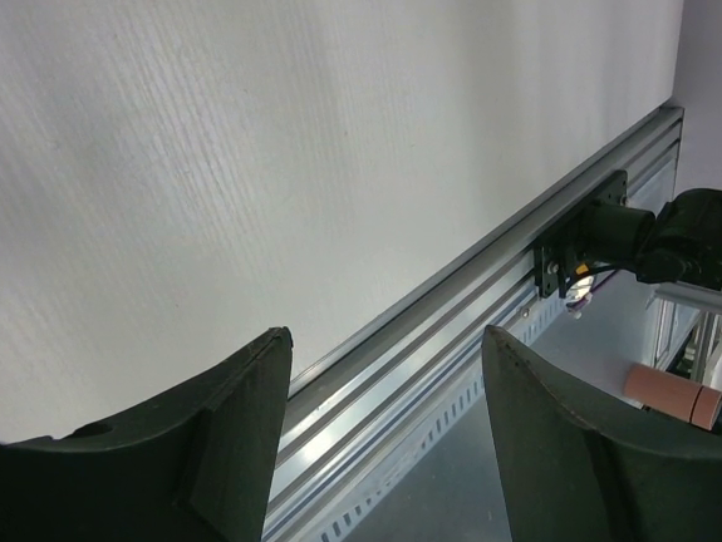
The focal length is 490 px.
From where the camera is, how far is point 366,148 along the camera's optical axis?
0.291 m

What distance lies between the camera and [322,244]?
28.7 centimetres

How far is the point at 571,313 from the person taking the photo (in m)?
0.568

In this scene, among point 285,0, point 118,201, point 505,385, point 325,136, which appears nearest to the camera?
point 505,385

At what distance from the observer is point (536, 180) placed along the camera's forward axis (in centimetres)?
44.1

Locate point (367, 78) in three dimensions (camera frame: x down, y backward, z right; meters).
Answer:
(-0.109, -0.278, 0.004)

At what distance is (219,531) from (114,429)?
1.14 inches

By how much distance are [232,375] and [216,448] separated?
0.019 meters

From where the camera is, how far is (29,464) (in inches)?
1.76

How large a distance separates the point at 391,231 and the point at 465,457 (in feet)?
0.895

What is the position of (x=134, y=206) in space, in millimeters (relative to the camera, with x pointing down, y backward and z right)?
(-27, -211, -96)

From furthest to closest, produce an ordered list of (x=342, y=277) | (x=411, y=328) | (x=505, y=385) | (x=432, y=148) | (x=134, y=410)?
(x=411, y=328) > (x=432, y=148) > (x=342, y=277) > (x=505, y=385) > (x=134, y=410)

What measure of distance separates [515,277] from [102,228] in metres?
0.357

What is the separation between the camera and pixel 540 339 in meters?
0.528

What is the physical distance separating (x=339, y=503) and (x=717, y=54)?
71.1 centimetres

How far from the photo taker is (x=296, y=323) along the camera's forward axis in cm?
29.0

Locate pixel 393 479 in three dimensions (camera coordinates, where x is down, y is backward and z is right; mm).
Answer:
(171, -398, 27)

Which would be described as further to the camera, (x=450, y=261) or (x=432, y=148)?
(x=450, y=261)

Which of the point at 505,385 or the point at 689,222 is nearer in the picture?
the point at 505,385

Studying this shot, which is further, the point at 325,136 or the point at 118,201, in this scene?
the point at 325,136

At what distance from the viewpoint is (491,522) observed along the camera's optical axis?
0.570 meters

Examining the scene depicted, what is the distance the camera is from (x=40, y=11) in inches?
6.85

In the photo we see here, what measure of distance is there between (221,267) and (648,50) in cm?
55.6
